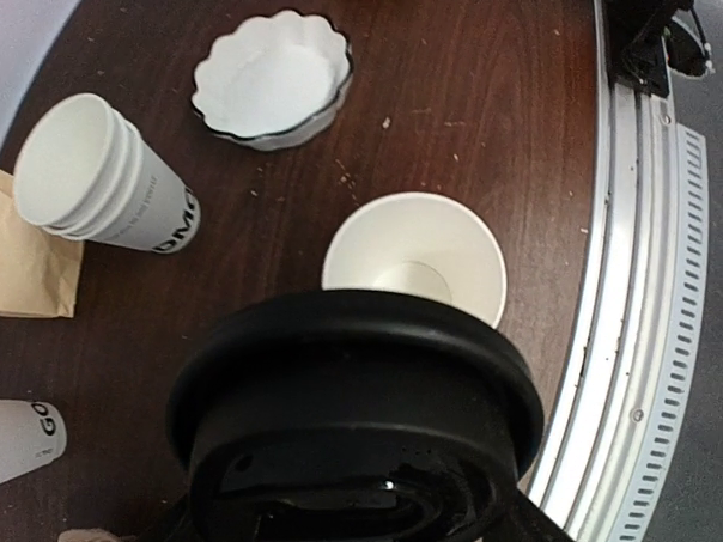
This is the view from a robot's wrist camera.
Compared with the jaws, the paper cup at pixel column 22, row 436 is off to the left.
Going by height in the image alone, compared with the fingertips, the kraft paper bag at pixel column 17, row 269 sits higher.
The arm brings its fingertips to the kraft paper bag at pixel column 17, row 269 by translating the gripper 27.8 centimeters to the left, 0.4 centimeters up and 17.5 centimeters forward.
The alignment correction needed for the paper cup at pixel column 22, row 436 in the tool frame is 29.2 centimeters to the left and 13.0 centimeters down.
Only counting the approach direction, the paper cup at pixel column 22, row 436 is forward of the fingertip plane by 12.0 centimeters.
